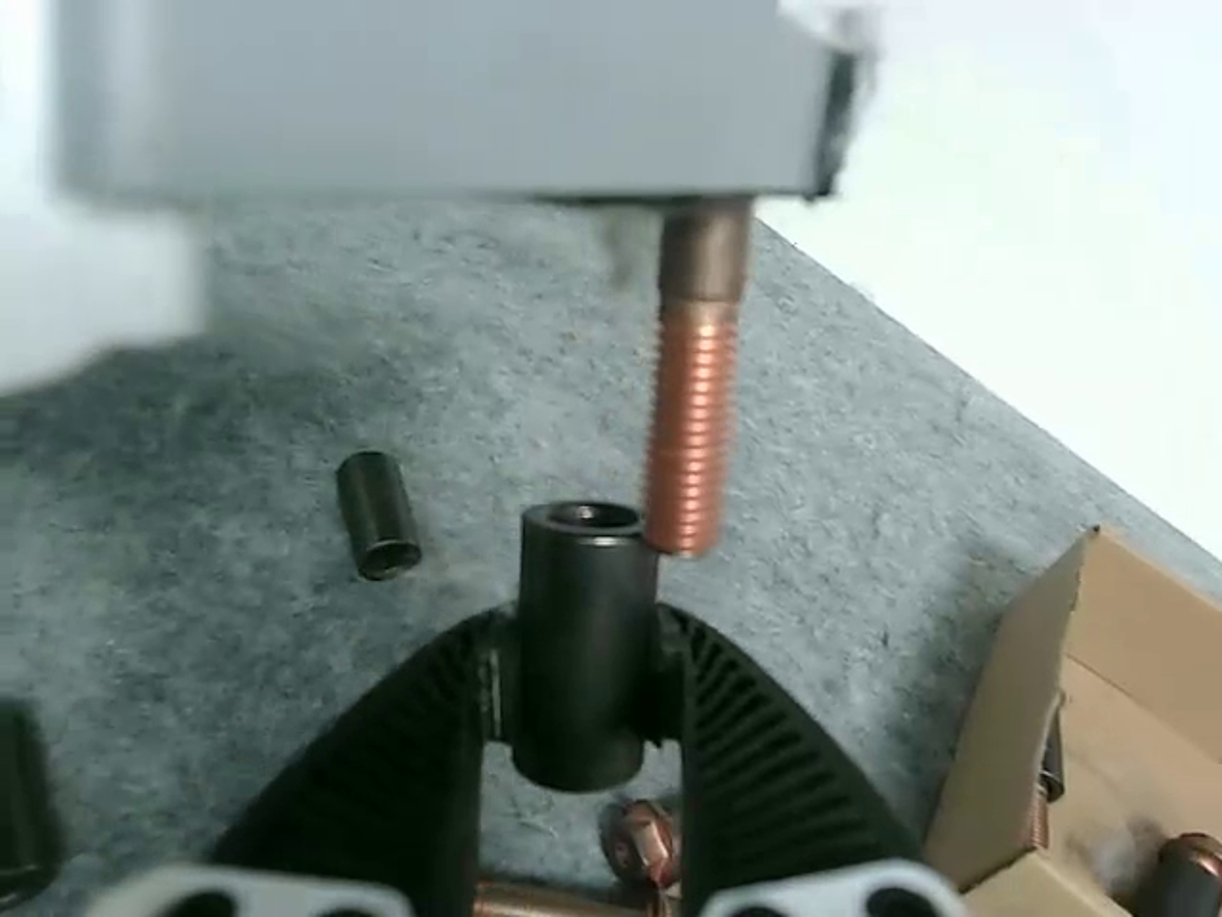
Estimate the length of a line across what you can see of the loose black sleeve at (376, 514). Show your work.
Real size ≈ 1.7 cm
Opposite edges: (345, 523), (409, 505)
Size in pixels = √((409 - 345)² + (523 - 505)²) = 66 px
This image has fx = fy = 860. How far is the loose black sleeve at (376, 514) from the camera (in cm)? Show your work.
Depth = focal length · real size / size in pixels = 860 · 1.7 / 66 = 22.2 cm
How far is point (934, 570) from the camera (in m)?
0.328
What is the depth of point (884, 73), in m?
0.430
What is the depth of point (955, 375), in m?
0.449
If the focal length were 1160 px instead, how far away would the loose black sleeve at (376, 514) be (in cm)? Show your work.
Depth = focal length · real size / size in pixels = 1160 · 1.7 / 66 = 29.9 cm
